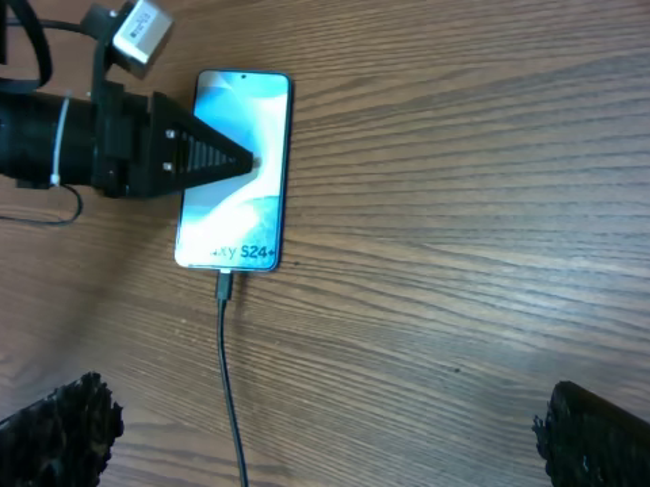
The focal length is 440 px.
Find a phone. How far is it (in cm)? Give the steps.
Pixel: (229, 225)
Endpoints: (226, 270), (242, 72)
Apparent size = sqrt((242 - 226)**2 + (270 - 72)**2) = 199 px
Actual size ~ 16.0 cm
Depth = focal length * actual size / apparent size = 440 * 16.0 / 199 = 35.4 cm
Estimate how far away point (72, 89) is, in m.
0.502
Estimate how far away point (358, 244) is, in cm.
30.5
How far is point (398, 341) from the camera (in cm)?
28.1
